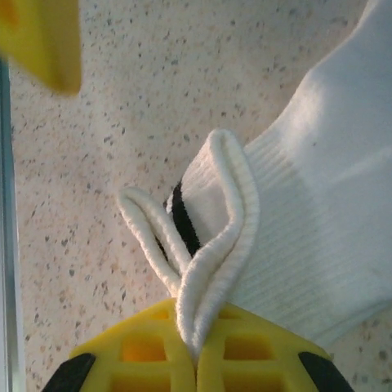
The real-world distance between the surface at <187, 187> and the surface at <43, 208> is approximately 104 mm.
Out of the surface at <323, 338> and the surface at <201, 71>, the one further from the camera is the surface at <201, 71>.
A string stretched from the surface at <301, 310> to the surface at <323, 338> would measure 12 mm.
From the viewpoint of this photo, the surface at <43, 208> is 173 mm away.
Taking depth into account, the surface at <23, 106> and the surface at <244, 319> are 206 mm apart.
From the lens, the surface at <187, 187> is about 109 mm away.
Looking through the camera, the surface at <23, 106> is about 212 mm away.
